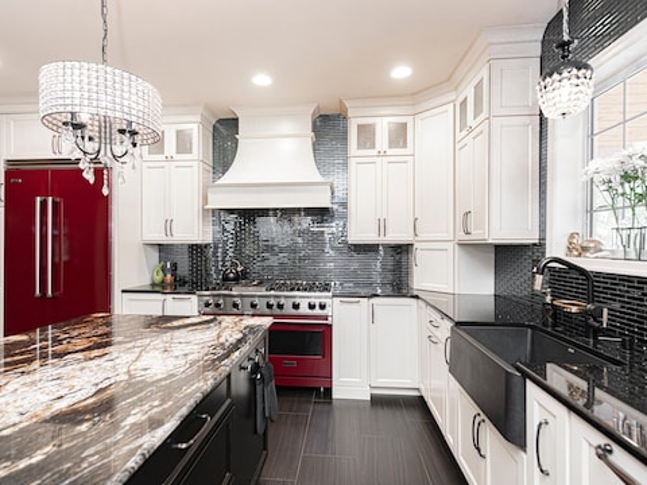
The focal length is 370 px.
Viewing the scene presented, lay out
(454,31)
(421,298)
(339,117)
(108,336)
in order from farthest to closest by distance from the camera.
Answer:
(339,117) > (421,298) > (454,31) > (108,336)

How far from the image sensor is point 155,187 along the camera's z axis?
364cm

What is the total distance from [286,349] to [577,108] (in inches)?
106

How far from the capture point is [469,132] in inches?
113

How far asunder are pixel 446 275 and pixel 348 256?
1068 millimetres

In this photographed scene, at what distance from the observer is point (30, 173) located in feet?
11.2

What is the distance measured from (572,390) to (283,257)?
309cm

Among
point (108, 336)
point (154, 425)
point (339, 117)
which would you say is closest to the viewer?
point (154, 425)

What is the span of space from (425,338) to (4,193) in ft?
13.5

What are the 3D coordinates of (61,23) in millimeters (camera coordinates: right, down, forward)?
(-1675, -1396, 2287)

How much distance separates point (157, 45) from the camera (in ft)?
8.38

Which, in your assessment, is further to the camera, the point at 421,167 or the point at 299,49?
the point at 421,167

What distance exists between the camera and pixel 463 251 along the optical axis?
122 inches

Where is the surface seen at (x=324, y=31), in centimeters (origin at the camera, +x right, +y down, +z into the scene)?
(0, -138, 243)

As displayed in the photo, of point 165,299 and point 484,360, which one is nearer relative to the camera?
point 484,360

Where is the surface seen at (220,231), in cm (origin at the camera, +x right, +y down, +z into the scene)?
(-114, -12, 399)

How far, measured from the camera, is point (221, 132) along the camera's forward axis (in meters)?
4.03

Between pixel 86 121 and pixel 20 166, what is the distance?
270cm

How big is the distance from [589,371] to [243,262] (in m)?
3.24

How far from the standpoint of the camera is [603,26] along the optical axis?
200cm

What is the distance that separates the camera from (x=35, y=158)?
3.45m

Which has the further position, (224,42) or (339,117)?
(339,117)

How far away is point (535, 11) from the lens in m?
2.32
